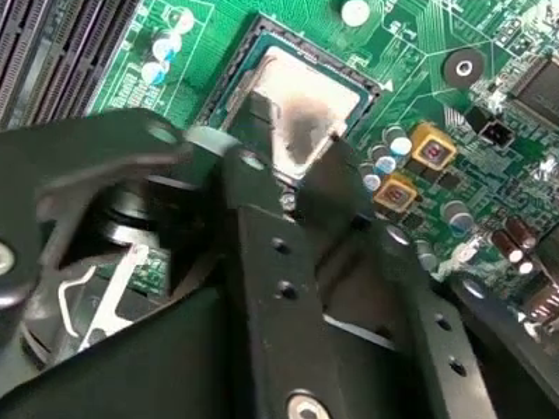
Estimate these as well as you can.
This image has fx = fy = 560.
Input: What distance separates point <426, 37> from point <421, 370>? Measure in meters. Just the number.
Output: 0.103
Input: Estimate depth: point <421, 370>. Measure in meters. Just the number.
Output: 0.085
Input: depth of point <418, 94>
Measure in meters. Just the number.
Output: 0.164
Input: how far past point <76, 119> is point <209, 42>, depth-wise
Measure in meters. Just the number.
Output: 0.055
